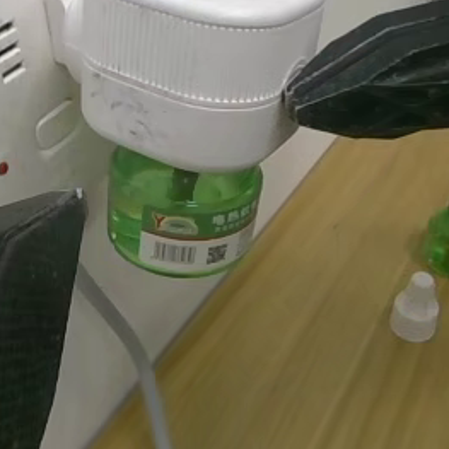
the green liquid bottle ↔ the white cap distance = 0.235 metres
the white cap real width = 0.025 metres
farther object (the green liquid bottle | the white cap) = the white cap
